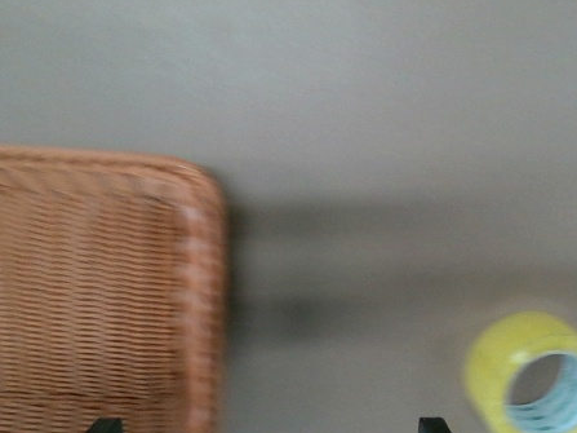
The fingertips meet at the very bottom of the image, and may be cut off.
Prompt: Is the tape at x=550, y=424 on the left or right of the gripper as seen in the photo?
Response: right

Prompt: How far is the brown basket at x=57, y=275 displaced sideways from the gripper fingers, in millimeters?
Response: 183 millimeters left

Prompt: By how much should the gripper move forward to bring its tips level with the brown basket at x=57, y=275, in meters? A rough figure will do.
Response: roughly 0.23 meters

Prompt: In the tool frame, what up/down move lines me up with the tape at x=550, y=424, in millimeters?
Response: 113 millimeters down

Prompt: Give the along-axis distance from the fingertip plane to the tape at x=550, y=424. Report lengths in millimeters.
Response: roughly 239 millimeters

